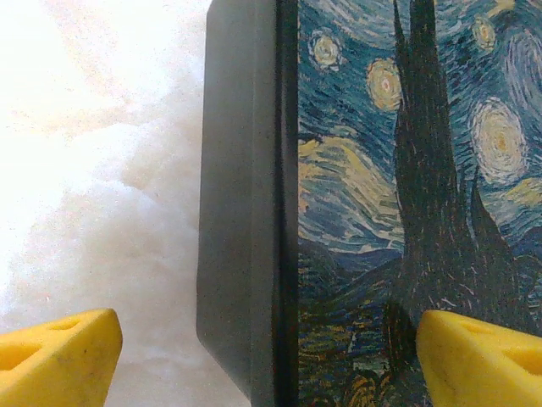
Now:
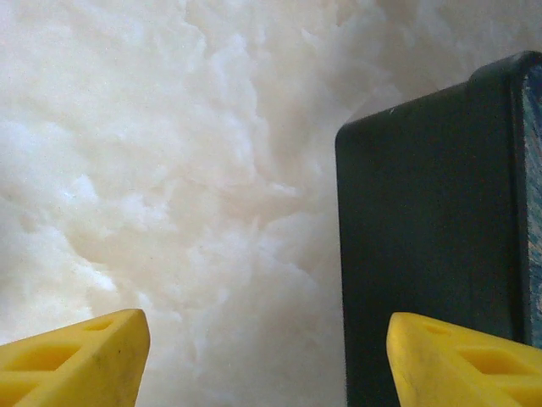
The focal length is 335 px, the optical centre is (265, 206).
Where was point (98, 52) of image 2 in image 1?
out of view
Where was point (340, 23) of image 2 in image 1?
out of view
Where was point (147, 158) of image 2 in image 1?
out of view
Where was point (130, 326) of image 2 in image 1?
on the gripper
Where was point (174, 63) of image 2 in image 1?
out of view
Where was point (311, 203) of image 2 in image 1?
[131, 112]
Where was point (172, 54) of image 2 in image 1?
out of view
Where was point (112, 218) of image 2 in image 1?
out of view
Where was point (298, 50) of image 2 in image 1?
out of view
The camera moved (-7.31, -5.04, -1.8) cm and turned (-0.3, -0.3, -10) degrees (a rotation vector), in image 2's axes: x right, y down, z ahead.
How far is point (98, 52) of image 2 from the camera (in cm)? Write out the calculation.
Match in image 1: out of view, so can't triangulate
Depth by eye ≈ 12.6 cm
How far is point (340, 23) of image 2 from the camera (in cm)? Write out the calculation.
Match in image 1: out of view, so can't triangulate
Depth by eye ≈ 17.3 cm
